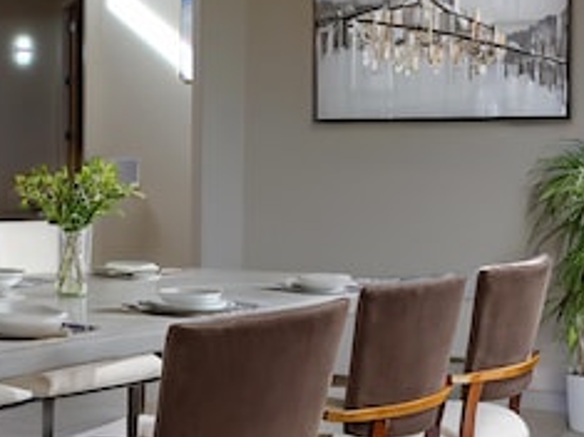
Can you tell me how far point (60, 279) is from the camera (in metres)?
3.17

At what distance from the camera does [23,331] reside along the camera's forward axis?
228 centimetres

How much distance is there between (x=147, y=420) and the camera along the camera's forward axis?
2.97 meters

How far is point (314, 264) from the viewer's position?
625 cm

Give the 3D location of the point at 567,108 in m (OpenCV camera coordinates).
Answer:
(1.25, -0.50, 5.85)

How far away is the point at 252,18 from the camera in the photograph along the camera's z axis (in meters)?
6.42

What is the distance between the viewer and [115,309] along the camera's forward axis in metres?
2.88

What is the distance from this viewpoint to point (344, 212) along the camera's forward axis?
6234mm

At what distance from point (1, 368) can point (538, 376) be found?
14.0 ft

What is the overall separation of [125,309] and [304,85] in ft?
11.7

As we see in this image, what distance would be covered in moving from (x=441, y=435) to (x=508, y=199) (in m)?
3.09

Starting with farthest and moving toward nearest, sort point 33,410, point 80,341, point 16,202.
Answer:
1. point 16,202
2. point 33,410
3. point 80,341

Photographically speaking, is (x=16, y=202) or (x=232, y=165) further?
(x=16, y=202)

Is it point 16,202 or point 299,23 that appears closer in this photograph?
point 299,23

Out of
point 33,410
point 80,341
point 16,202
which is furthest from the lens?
point 16,202

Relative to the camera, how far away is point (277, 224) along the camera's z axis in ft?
21.0

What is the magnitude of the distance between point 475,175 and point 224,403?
424 cm

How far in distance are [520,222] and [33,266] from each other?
2.58 metres

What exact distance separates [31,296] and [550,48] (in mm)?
3470

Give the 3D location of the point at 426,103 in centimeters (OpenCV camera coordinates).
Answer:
(63, -55, 606)

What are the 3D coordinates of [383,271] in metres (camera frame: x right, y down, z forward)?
(0.45, 0.27, 6.19)

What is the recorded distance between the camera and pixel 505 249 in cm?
595

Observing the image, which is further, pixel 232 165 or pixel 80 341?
pixel 232 165
